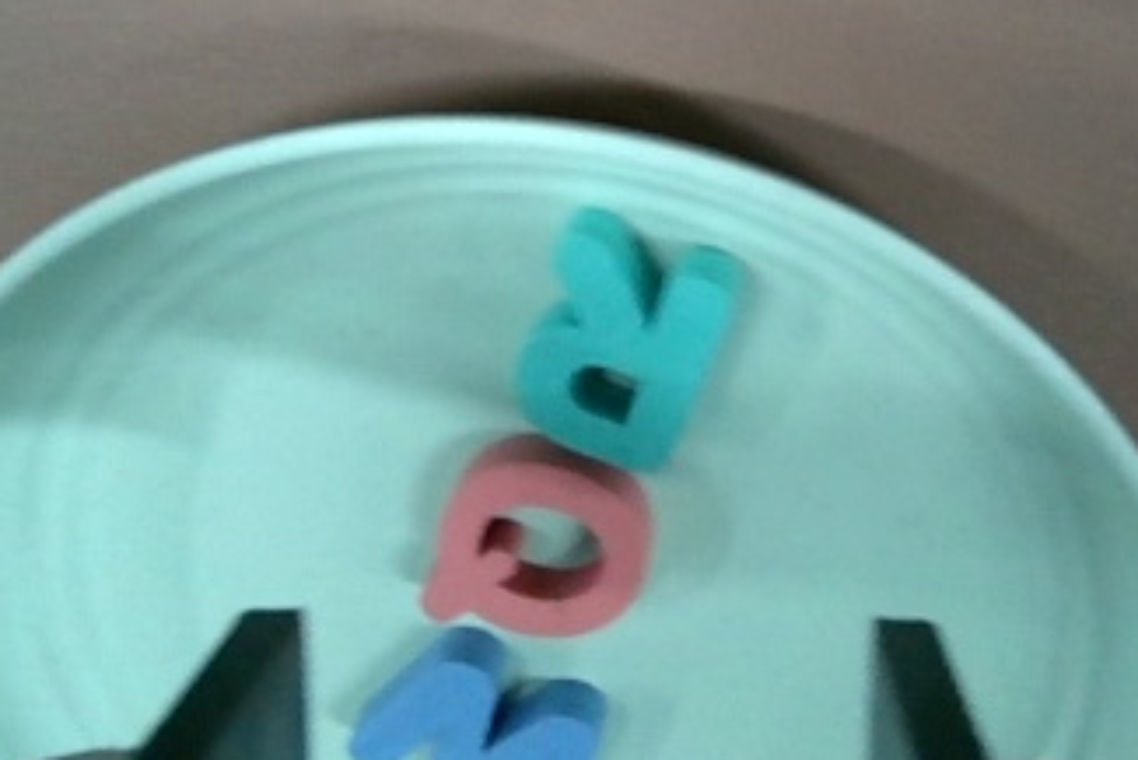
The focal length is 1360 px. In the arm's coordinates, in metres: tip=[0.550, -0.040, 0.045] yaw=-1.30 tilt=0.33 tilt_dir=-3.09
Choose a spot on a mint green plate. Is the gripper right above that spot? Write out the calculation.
Mint green plate: at (215, 401)
Spot straight below the gripper: (623, 508)
Offset right in the image ≈ -0.064 m
Offset up in the image ≈ 0.014 m
Image right, in the arm's axes = (cos(yaw), sin(yaw)) = (cos(-1.30), sin(-1.30)) = (0.267, -0.964)
Image up, in the arm's axes = (-sin(yaw), cos(yaw)) = (0.964, 0.267)
Move = offset right × image right + offset up × image up = -0.064 × (0.267, -0.964) + 0.014 × (0.964, 0.267) = (-0.004, 0.065) m
Goal = tip + move = (0.550, -0.040) + (-0.004, 0.065) = (0.546, 0.025) m
Length of the move = √((-0.004)² + 0.065²) = 0.065 m
Lined up (within 0.02 m)? 0.065 ≥ 0.02, so no
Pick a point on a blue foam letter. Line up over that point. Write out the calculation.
Blue foam letter: at (618, 362)
Spot straight below the gripper: (623, 508)
Offset right in the image ≈ 0.000 m
Offset up in the image ≈ 0.027 m
Image right, in the arm's axes = (cos(yaw), sin(yaw)) = (cos(-1.30), sin(-1.30)) = (0.267, -0.964)
Image up, in the arm's axes = (-sin(yaw), cos(yaw)) = (0.964, 0.267)
Move = offset right × image right + offset up × image up = 0.000 × (0.267, -0.964) + 0.027 × (0.964, 0.267) = (0.026, 0.007) m
Goal = tip + move = (0.550, -0.040) + (0.026, 0.007) = (0.576, -0.033) m
Length of the move = √(0.026² + 0.007²) = 0.027 m
Lined up already (within 0.02 m)? 0.027 ≥ 0.02, so no
